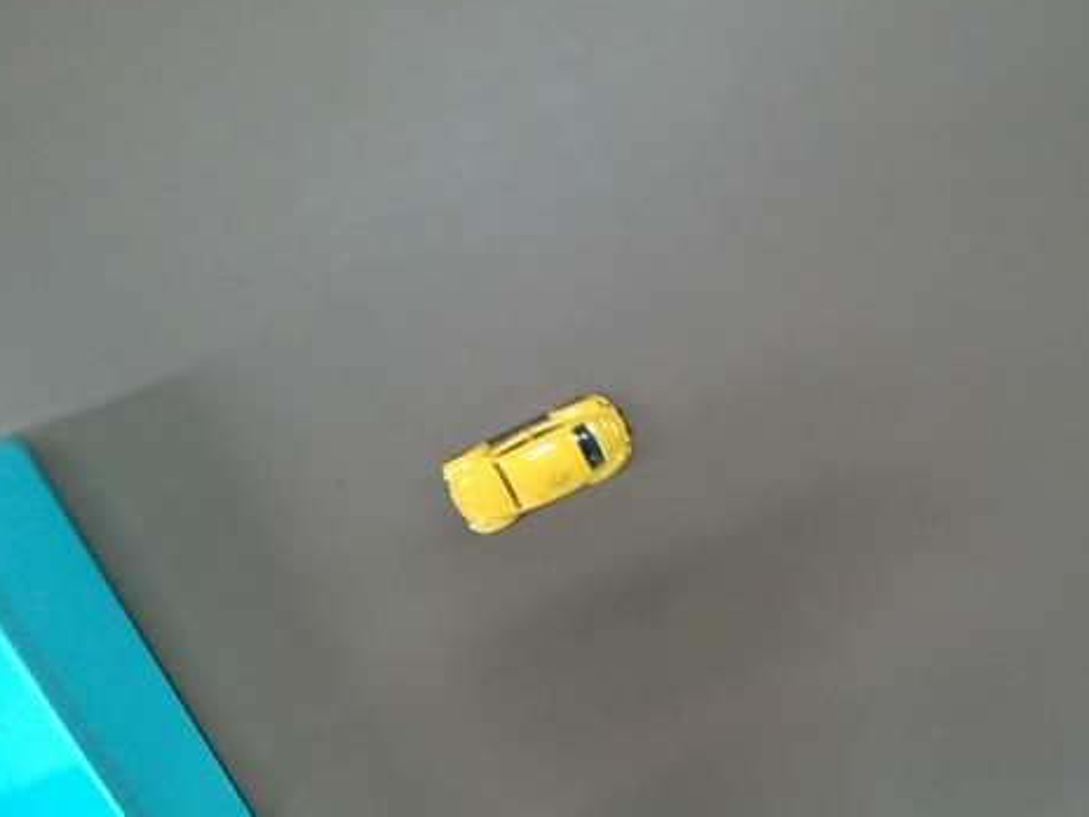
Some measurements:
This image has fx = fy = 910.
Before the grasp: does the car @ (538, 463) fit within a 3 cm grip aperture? no
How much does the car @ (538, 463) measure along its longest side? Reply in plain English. Around 10.6 cm, longest side.
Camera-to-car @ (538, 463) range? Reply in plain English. The car @ (538, 463) sits about 49.3 cm away.
